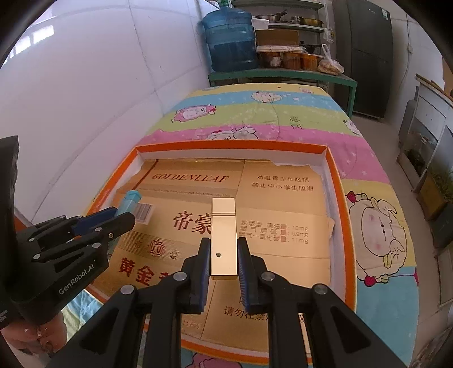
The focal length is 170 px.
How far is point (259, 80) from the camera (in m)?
0.788
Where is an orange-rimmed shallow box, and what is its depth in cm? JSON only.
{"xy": [222, 334], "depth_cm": 11.0}
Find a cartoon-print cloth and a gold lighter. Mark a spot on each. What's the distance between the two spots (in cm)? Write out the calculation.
Cartoon-print cloth: at (271, 111), depth ≈ 34.3 cm
Gold lighter: at (224, 252), depth ≈ 10.9 cm
Offset in the image plane ≈ 25.0 cm
Depth offset = 34.3 − 10.9 = 23.4 cm
Total distance = √(offset in the image plane² + depth offset²) = √(25.0² + 23.4²) = 34.2 cm
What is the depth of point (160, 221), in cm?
18.8
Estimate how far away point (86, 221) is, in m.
0.131
